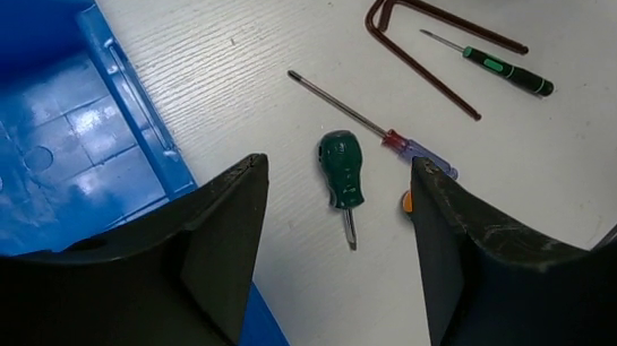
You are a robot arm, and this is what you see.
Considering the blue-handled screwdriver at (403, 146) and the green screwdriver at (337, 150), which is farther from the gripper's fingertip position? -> blue-handled screwdriver
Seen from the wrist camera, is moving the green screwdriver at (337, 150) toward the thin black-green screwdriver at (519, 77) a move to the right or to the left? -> right
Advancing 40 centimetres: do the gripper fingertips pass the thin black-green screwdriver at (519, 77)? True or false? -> True.
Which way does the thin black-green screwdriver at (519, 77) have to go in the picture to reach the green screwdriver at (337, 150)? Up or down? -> down
